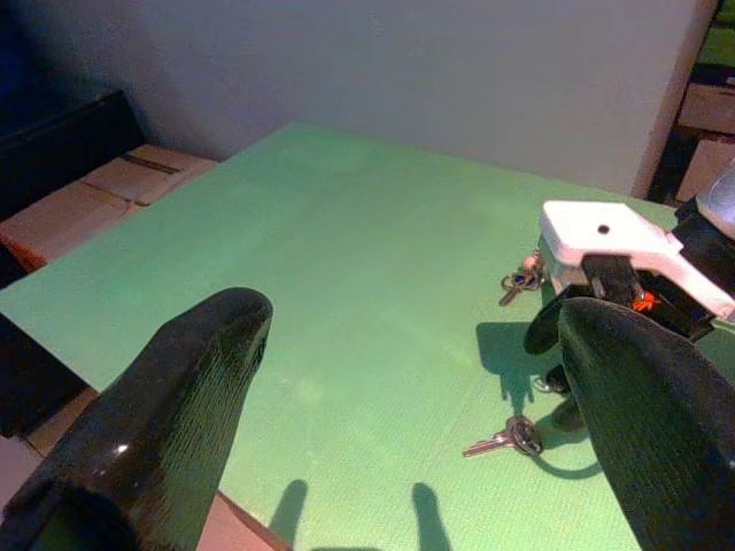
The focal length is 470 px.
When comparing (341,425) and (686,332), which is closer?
(686,332)

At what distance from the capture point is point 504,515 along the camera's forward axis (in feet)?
0.89

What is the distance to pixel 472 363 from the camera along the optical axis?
1.152 feet

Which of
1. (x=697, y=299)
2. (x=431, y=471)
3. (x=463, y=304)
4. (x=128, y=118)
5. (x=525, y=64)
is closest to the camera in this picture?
(x=697, y=299)

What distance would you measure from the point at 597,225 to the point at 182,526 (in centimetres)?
21.8

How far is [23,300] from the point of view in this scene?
1.443 ft

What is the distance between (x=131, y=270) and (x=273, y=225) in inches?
5.77

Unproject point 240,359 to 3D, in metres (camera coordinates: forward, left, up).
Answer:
(0.086, 0.024, -0.015)

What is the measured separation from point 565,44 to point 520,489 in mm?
406

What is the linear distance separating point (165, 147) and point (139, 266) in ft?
1.78

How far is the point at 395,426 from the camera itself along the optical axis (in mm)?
317

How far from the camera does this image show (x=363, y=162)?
58.9 cm

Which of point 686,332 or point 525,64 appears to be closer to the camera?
point 686,332

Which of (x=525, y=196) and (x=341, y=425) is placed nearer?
(x=341, y=425)

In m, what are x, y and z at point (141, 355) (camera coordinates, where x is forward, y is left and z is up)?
(0.070, 0.035, -0.012)

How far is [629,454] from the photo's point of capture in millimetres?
77

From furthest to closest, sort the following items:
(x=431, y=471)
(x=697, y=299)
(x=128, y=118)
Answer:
(x=128, y=118)
(x=431, y=471)
(x=697, y=299)

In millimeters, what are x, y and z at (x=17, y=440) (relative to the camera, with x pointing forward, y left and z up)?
(910, 691, -316)

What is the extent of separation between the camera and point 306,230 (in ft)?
1.61

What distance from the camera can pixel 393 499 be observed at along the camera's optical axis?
28.2 centimetres

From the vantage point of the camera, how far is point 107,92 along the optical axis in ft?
2.86

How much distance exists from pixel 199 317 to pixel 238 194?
50.3 cm

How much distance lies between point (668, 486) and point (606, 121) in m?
0.49
